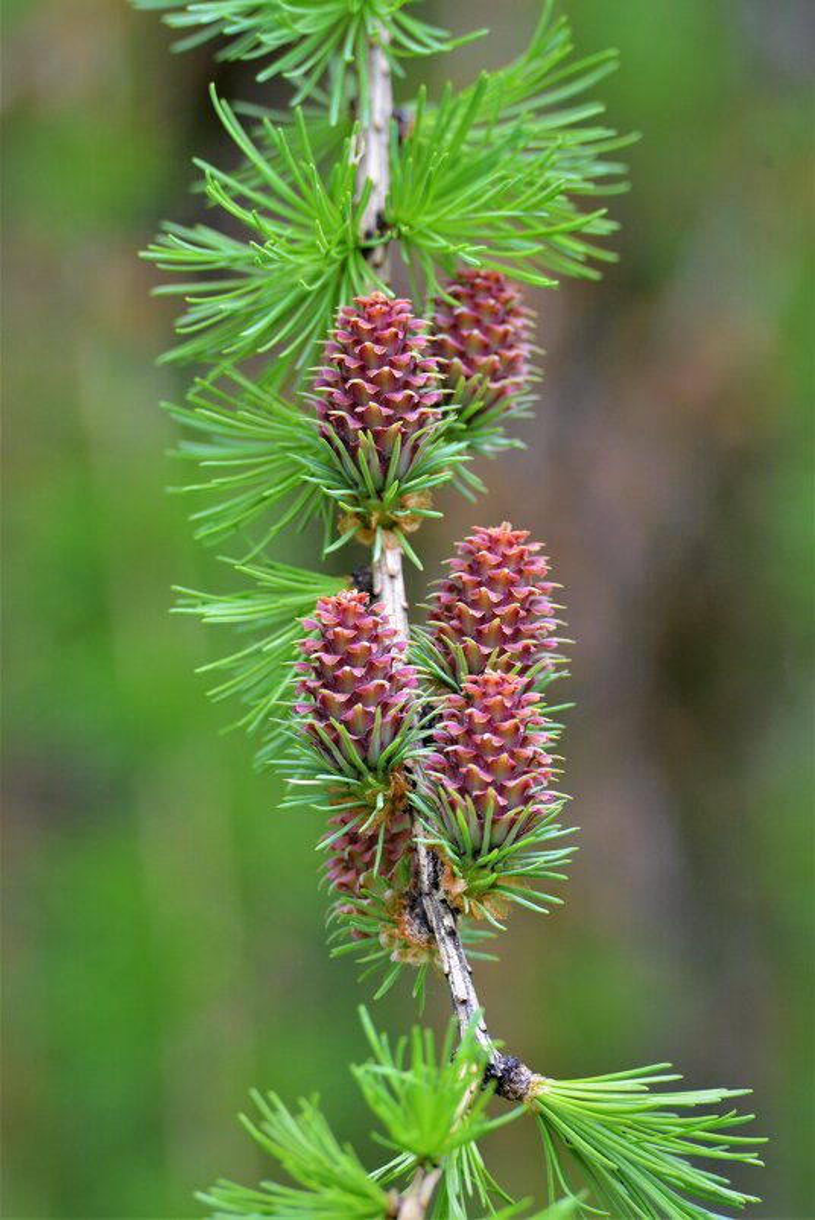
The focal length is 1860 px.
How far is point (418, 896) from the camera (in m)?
0.18
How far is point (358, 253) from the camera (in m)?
0.21
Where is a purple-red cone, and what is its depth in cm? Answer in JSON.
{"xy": [379, 382], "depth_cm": 18.9}
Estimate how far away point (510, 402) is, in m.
0.21
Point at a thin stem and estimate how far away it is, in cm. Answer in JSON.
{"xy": [394, 604], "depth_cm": 19.5}
